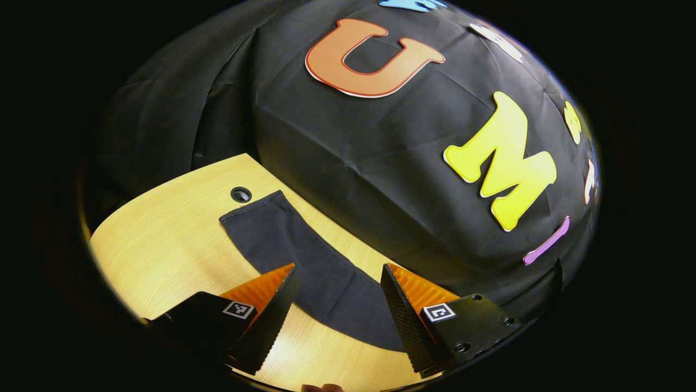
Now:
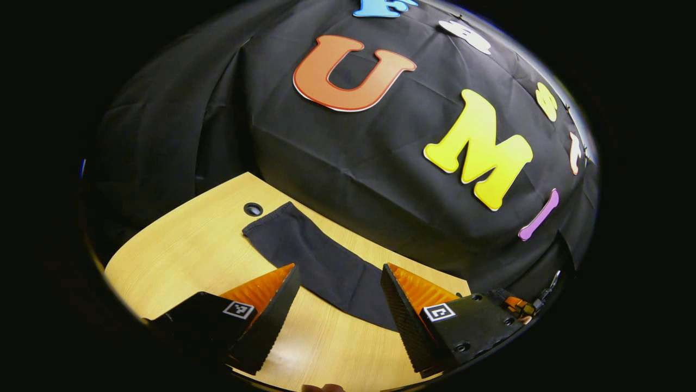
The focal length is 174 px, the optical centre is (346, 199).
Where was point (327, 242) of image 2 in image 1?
[315, 242]
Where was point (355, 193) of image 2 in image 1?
[358, 190]
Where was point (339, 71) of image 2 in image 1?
[357, 54]
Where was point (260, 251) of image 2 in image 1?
[236, 243]
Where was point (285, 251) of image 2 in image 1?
[266, 246]
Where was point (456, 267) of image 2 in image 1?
[453, 283]
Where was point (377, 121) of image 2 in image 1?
[394, 112]
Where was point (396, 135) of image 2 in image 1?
[414, 129]
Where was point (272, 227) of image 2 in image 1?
[255, 217]
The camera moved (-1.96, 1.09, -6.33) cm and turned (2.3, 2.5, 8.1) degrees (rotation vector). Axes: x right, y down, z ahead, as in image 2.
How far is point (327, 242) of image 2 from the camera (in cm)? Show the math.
Same point in image 1: (315, 242)
Lens distortion: too large to triangulate
Depth ≈ 46.2 cm
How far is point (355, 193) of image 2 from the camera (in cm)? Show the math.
Same point in image 1: (358, 190)
Lens distortion: small
Without the rotation = (358, 190) rotated by (-2.3, -2.5, -8.1) degrees = (350, 196)
Shift in x = 350 - 355 = -5 px, too small to triangulate
Depth ≈ 50.0 cm
